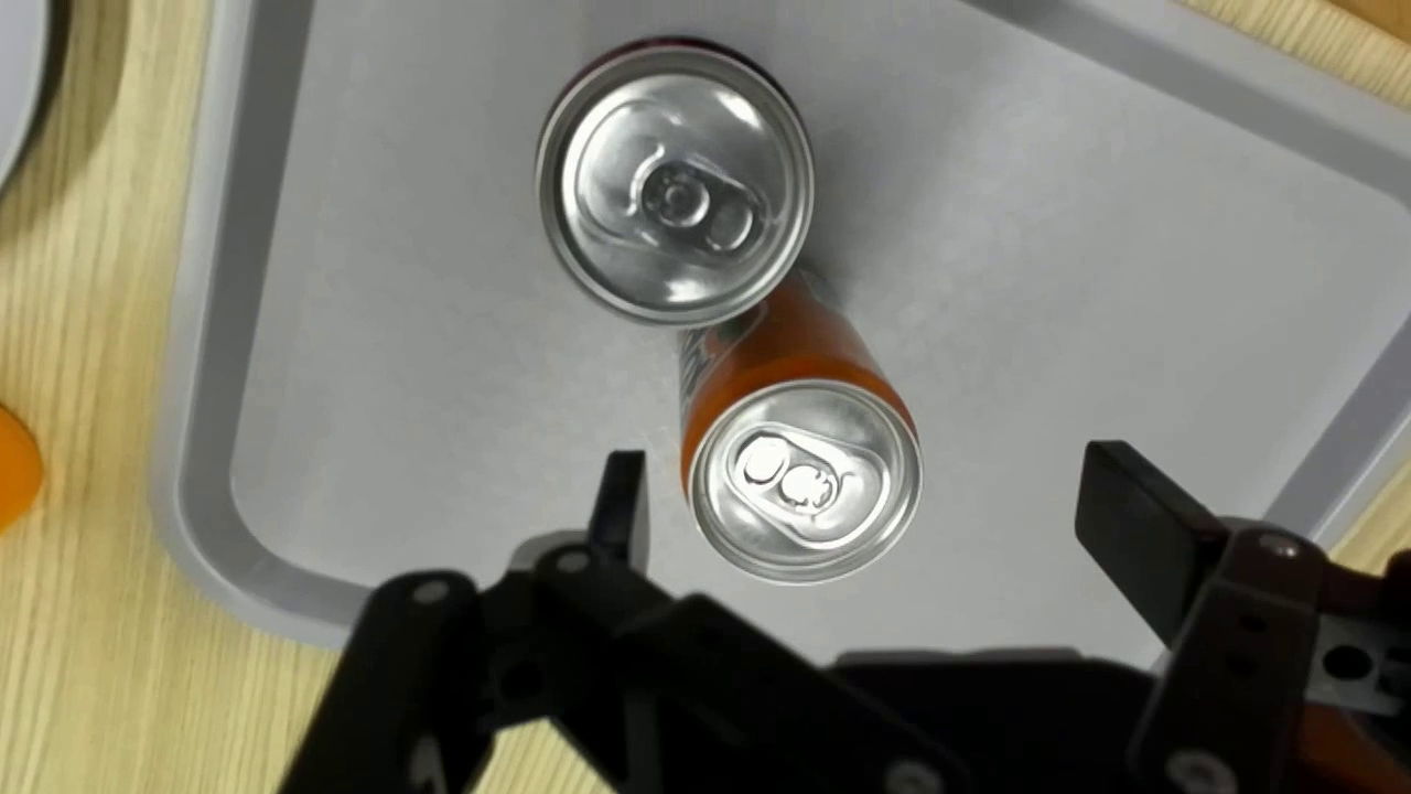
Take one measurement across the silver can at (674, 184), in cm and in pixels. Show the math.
Real span ≈ 5.4 cm
Endpoints: (537, 184), (814, 184)
Span in pixels = 814 - 537 = 277 px
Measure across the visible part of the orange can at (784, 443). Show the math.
Real span ≈ 5.3 cm
Endpoints: (687, 498), (890, 385)
Span in pixels = sqrt((890 - 687)^2 + (498 - 385)^2) = 232 px
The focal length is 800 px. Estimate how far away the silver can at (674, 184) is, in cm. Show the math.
Distance from the camera = focal length * real span / span in pixels = 800 * 5.4 / 277 = 15.6 cm
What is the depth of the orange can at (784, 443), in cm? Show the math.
Distance from the camera = focal length * real span / span in pixels = 800 * 5.3 / 232 = 18.3 cm
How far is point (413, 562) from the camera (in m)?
0.308
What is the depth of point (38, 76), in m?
0.223
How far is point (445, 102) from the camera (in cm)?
24.4
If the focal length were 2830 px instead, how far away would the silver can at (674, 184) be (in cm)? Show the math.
Distance from the camera = focal length * real span / span in pixels = 2830 * 5.4 / 277 = 55.2 cm
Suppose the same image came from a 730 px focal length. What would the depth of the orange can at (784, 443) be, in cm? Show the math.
Distance from the camera = focal length * real span / span in pixels = 730 * 5.3 / 232 = 16.7 cm
